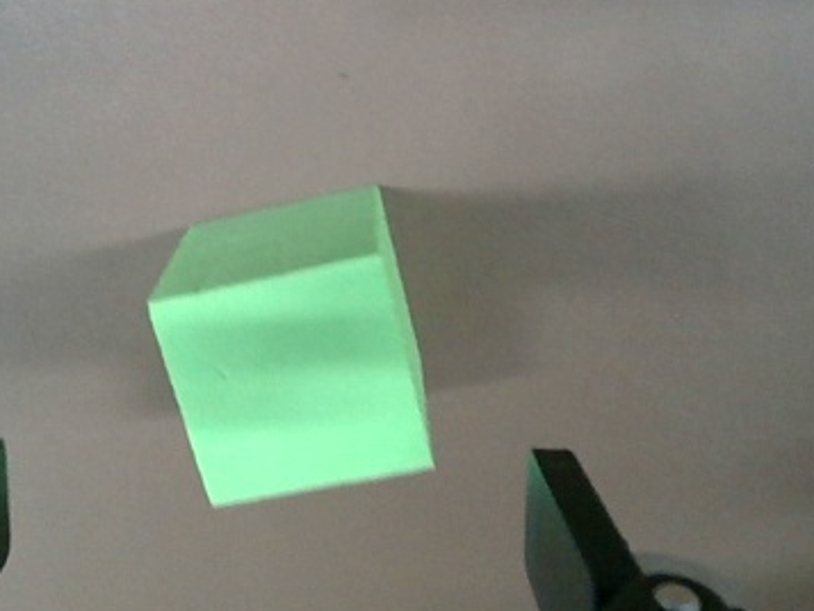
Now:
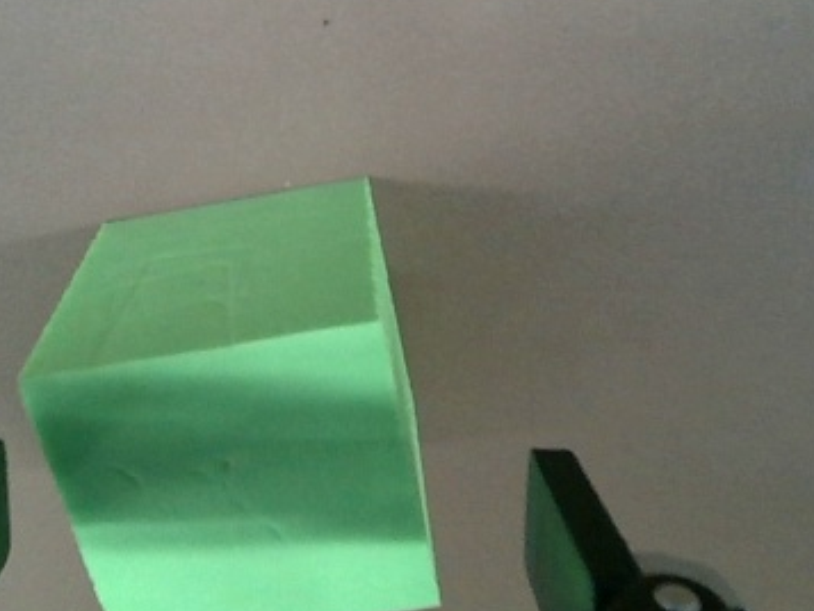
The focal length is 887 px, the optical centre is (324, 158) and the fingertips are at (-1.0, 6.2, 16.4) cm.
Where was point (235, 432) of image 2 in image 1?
[289, 338]
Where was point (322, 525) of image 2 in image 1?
[349, 406]
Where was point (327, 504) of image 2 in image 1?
[352, 390]
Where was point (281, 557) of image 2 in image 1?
[322, 431]
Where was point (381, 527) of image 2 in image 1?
[390, 405]
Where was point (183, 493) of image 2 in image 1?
[256, 383]
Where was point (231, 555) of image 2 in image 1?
[288, 429]
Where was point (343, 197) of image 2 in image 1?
[361, 194]
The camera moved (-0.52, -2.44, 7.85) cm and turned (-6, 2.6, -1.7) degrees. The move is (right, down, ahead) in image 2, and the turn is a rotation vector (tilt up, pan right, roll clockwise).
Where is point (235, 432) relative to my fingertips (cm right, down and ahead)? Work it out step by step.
Match in image 1: (289, 338)
Lens distortion: small
Corrected for the turn = (289, 338) rotated by (6, -2.6, 1.7) degrees = (246, 242)
Shift in y = 242 - 432 = -190 px
Pixels from centre = 242 - 158 = 84 px
Depth = (focal length · move down - pixels from centre · move ahead) / shift = (887 · (-2.44) - 84 · 7.85) / (-190) = (-2164.28 - 659.4) / (-190) = -2823.68 / (-190) = 14.9 cm
Right of the camera = (x - centre x) · depth / focal length = (235 - 324) · 14.9 / 887 = -1.5 cm
Down from the camera = (y - centre y) · depth / focal length = (432 - 158) · 14.9 / 887 = 4.6 cm
Offset = (right, down, depth) - fingertips = (-1.5, 4.6, 14.9) - (-1.0, 6.2, 16.4) = (-0.5, -1.6, -1.5) cm
Between the fingers? maybe
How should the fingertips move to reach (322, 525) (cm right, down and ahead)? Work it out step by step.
Match in image 1: (349, 406)
Lens distortion: small
Corrected for the turn = (349, 406) rotated by (6, -2.6, 1.7) degrees = (303, 308)
Shift in y = 308 - 525 = -217 px
Pixels from centre = 308 - 158 = 150 px
Depth = (focal length · move down - pixels from centre · move ahead) / shift = (887 · (-2.44) - 150 · 7.85) / (-217) = (-2164.28 - 1177.5) / (-217) = -3341.78 / (-217) = 15.4 cm
Right of the camera = (x - centre x) · depth / focal length = (322 - 324) · 15.4 / 887 = 0.0 cm
Down from the camera = (y - centre y) · depth / focal length = (525 - 158) · 15.4 / 887 = 6.4 cm
Offset = (right, down, depth) - fingertips = (0.0, 6.4, 15.4) - (-1.0, 6.2, 16.4) = (1.0, 0.2, -1.0) cm
Between the fingers? yes
